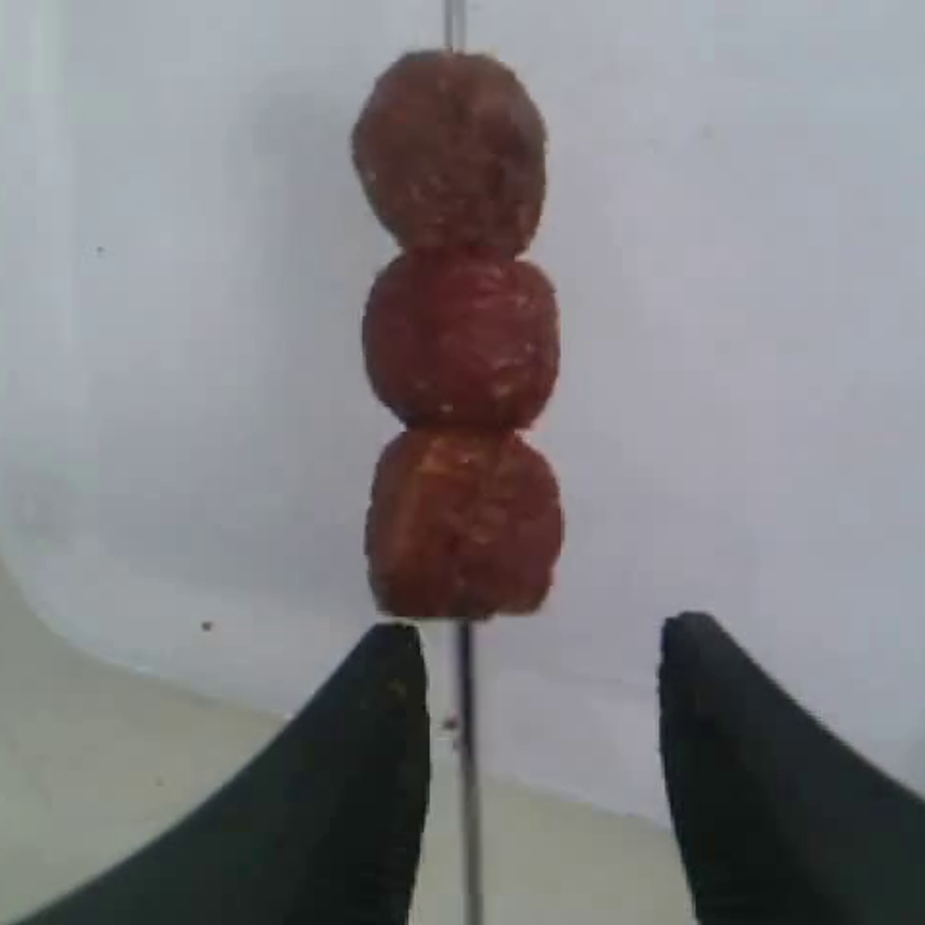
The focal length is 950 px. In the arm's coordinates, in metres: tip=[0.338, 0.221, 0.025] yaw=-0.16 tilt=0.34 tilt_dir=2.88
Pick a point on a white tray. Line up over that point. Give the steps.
White tray: pixel (839, 386)
Going straight down, the gripper lands at: (608, 568)
Gap right in the image ≈ 0.031 m
Gap up in the image ≈ 0.034 m
Image right, in the arm's axes = (cos(yaw), sin(yaw)) = (cos(-0.16), sin(-0.16)) = (0.987, -0.159)
Image up, in the arm's axes = (-sin(yaw), cos(yaw)) = (0.159, 0.987)
Move = gap right * image right + gap up * image up = 0.031 * (0.987, -0.159) + 0.034 * (0.159, 0.987) = (0.036, 0.029) m
New position = tip + move = (0.338, 0.221) + (0.036, 0.029) = (0.374, 0.250) m
Distance to move = sqrt(0.036^2 + 0.029^2) = 0.046 m
Lined up already (within 0.02 m)? 0.046 >= 0.02, so no
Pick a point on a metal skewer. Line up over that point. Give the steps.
Metal skewer: pixel (465, 771)
Going straight down, the gripper lands at: (608, 568)
Gap right in the image ≈ -0.024 m
Gap up in the image ≈ -0.044 m
Image right, in the arm's axes = (cos(yaw), sin(yaw)) = (cos(-0.16), sin(-0.16)) = (0.987, -0.159)
Image up, in the arm's axes = (-sin(yaw), cos(yaw)) = (0.159, 0.987)
Move = gap right * image right + gap up * image up = -0.024 * (0.987, -0.159) + (-0.044) * (0.159, 0.987) = (-0.031, -0.040) m
New position = tip + move = (0.338, 0.221) + (-0.031, -0.040) = (0.307, 0.181) m
Distance to move = sqrt((-0.031)^2 + (-0.040)^2) = 0.051 m
Lined up already (within 0.02 m)? 0.051 >= 0.02, so no
